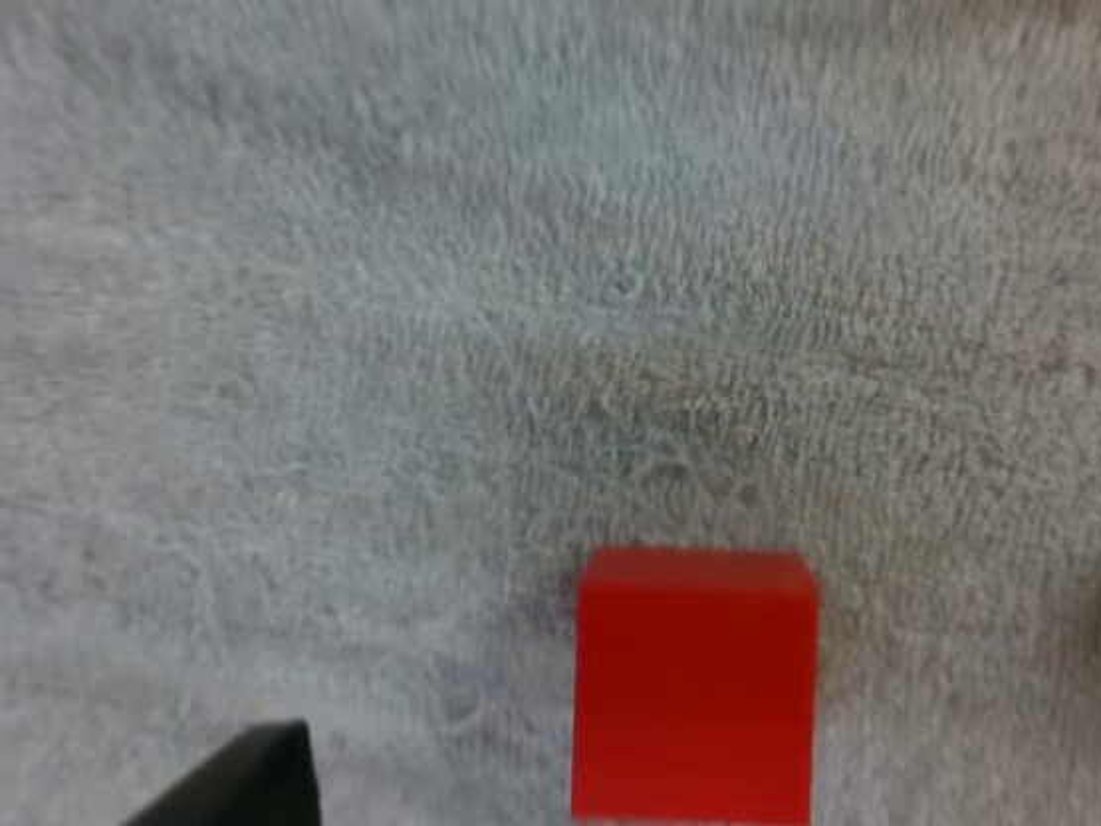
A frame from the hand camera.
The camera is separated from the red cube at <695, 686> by 19.6 centimetres.
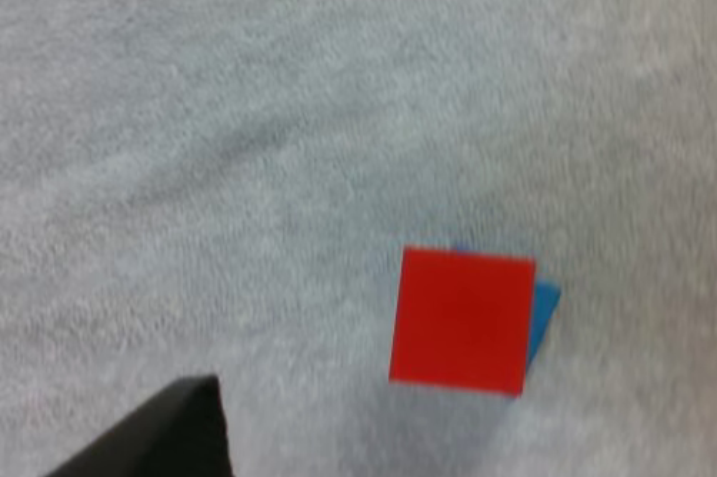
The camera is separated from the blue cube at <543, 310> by 31.5 centimetres.
